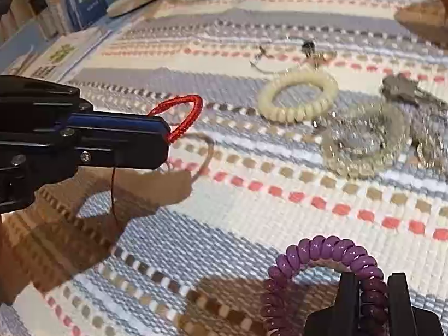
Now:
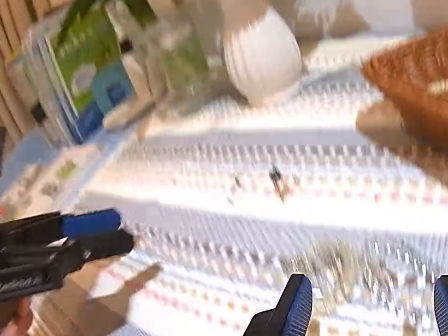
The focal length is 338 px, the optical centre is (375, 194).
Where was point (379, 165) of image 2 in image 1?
[422, 53]
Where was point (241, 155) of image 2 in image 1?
[268, 31]
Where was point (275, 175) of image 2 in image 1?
[308, 46]
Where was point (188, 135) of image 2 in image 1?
[206, 14]
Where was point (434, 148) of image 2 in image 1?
out of view
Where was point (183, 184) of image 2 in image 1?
[199, 53]
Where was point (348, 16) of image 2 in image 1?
out of view
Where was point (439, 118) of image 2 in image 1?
out of view
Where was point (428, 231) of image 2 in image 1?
out of view
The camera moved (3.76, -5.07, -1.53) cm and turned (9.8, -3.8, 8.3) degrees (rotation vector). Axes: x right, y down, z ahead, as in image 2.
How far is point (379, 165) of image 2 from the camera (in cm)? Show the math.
In image 1: (422, 53)
Lens distortion: too large to triangulate
Depth ≈ 28.2 cm
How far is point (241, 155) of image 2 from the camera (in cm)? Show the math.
In image 1: (268, 31)
Lens distortion: too large to triangulate
Depth ≈ 33.1 cm
